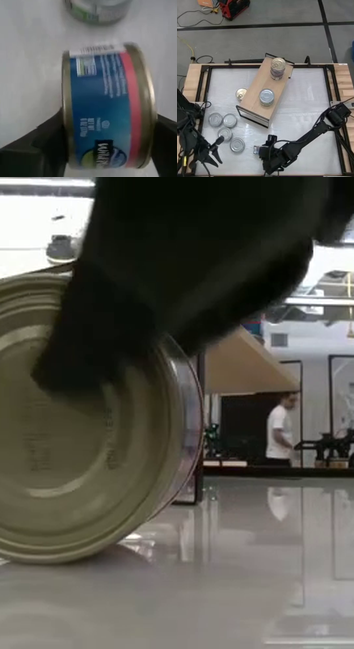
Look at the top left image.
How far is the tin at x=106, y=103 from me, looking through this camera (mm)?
About 78 millimetres.
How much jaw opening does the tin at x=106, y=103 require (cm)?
Somewhere near 4.4 centimetres.
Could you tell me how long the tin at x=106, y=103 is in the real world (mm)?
About 69 millimetres, I think.
